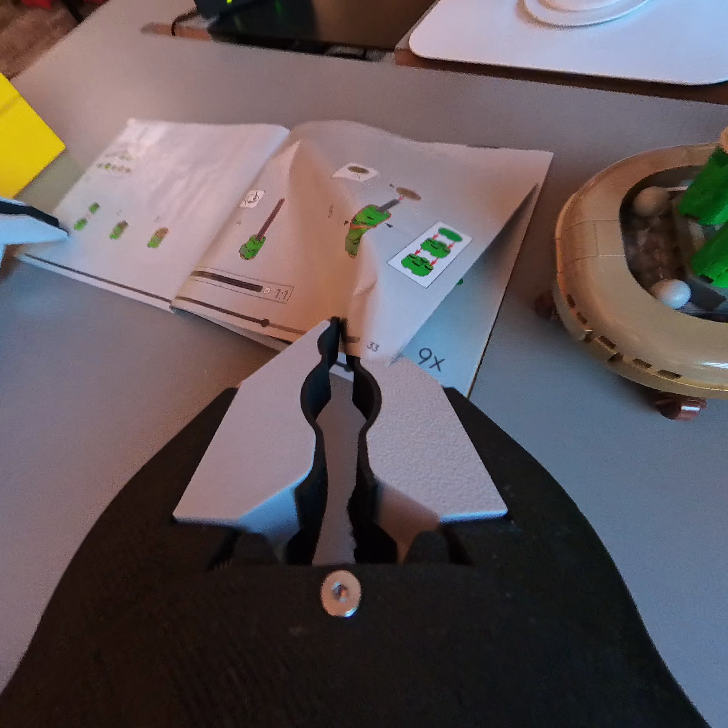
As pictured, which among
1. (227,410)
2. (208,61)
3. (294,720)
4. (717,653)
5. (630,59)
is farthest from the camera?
(208,61)

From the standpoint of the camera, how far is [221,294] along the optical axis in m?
0.207

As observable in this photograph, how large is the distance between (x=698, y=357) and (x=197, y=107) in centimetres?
40.8

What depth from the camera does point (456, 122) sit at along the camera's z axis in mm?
236

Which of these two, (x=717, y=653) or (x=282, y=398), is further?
(x=717, y=653)

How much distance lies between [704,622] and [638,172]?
15.7 centimetres

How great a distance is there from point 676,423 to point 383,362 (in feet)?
0.418

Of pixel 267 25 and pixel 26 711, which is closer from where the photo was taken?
pixel 26 711

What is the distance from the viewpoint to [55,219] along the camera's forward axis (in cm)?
27.8

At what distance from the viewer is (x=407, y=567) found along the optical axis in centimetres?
5.5

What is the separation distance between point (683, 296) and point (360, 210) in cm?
11.3

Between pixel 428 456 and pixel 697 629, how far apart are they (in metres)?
0.126

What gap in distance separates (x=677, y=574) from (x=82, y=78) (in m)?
0.672

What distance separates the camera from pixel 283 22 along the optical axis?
0.341 m

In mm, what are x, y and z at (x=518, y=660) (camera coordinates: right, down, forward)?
(19, 37, 46)

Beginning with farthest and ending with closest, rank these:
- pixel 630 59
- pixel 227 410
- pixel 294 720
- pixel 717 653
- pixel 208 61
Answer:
pixel 208 61
pixel 630 59
pixel 717 653
pixel 227 410
pixel 294 720

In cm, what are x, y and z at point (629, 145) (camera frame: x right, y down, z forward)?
(14.9, -12.5, 20.3)

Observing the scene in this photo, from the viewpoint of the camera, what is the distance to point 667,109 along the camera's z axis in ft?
0.678

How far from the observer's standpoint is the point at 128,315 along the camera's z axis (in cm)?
22.8

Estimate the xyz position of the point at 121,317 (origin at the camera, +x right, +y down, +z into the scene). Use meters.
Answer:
(-0.169, -0.032, 0.228)

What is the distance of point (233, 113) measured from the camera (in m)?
0.296

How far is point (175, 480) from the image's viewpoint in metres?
0.070
